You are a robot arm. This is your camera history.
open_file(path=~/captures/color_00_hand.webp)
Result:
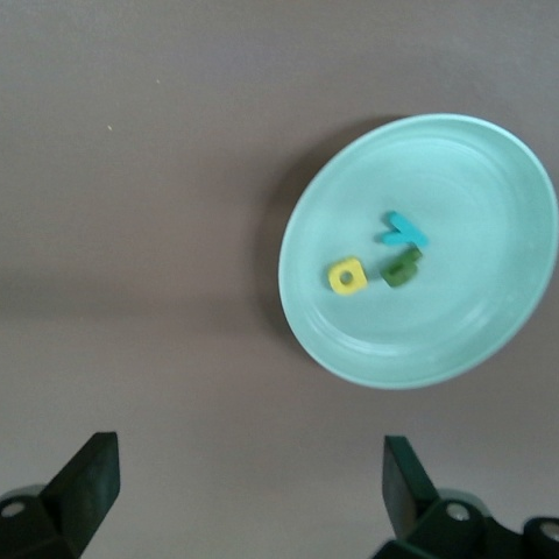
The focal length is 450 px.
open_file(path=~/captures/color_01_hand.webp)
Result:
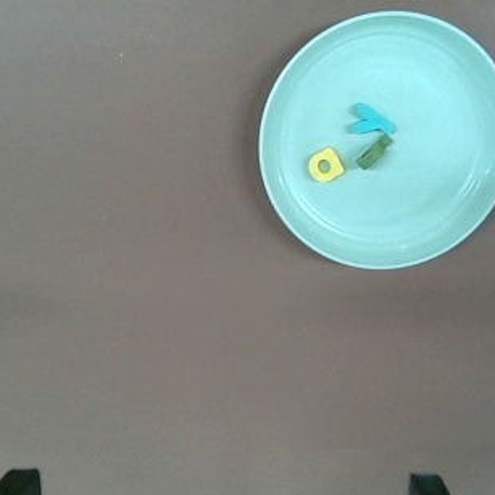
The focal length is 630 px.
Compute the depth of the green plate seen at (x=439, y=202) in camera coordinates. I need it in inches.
~20.3 inches.
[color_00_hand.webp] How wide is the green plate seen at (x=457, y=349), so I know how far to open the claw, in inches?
~7.7 inches.
